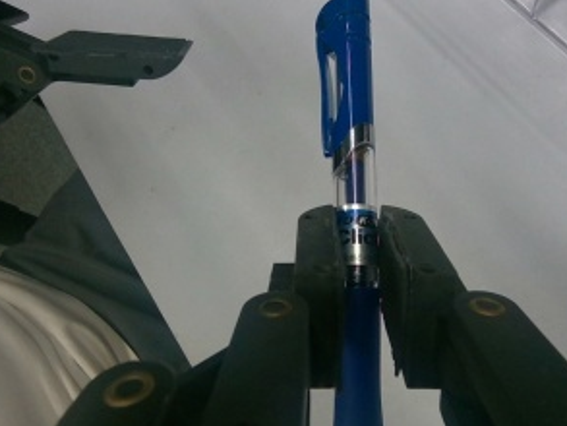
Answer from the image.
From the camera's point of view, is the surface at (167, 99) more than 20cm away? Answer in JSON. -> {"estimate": true}
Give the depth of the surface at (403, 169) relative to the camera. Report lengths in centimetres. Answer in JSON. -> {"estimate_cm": 21.9}
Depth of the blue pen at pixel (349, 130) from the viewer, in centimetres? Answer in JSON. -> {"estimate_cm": 9.2}
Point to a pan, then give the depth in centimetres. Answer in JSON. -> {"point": null, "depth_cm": null}
